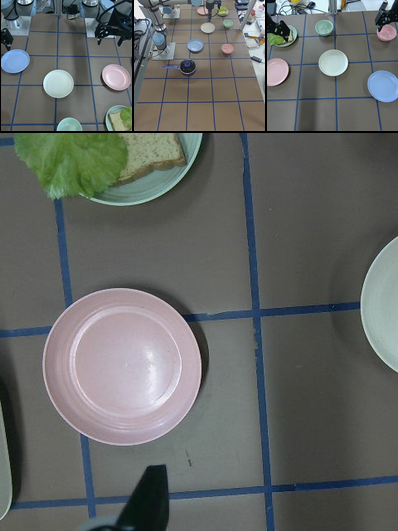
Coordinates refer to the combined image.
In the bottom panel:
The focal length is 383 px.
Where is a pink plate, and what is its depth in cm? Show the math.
Position in the image: (122, 366)
Edges: (42, 366), (201, 366)
Apparent span = 201 - 42 = 159 px
True span ~ 20.5 cm
Distance from the camera = focal length * true span / apparent span = 383 * 20.5 / 159 = 49.4 cm
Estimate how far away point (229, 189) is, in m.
0.495
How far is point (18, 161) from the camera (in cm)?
49.1
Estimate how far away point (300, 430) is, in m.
0.523
